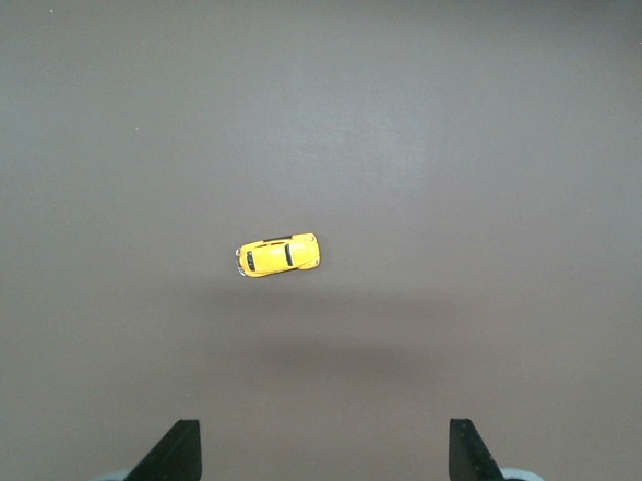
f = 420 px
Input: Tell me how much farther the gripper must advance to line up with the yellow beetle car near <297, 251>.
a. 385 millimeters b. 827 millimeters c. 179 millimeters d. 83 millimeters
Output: a
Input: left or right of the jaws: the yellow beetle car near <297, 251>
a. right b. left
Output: b
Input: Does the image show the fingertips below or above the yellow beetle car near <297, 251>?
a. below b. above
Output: a
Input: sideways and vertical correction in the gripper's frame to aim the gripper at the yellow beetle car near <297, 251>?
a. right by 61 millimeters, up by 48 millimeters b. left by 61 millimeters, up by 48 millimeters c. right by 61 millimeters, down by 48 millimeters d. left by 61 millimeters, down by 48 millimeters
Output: b
